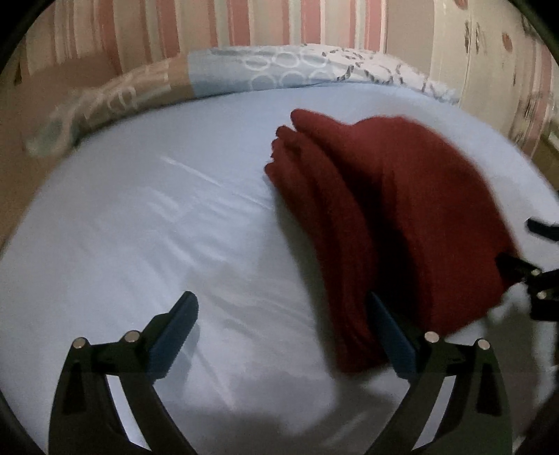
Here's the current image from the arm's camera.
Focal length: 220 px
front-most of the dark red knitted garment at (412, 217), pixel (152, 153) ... The dark red knitted garment at (412, 217).
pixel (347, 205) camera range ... 5 inches.
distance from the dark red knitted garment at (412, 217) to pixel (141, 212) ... 10 inches.
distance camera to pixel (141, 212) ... 9 inches.
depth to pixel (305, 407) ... 4 inches.
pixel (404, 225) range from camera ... 4 inches.
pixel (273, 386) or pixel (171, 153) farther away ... Pixel (171, 153).
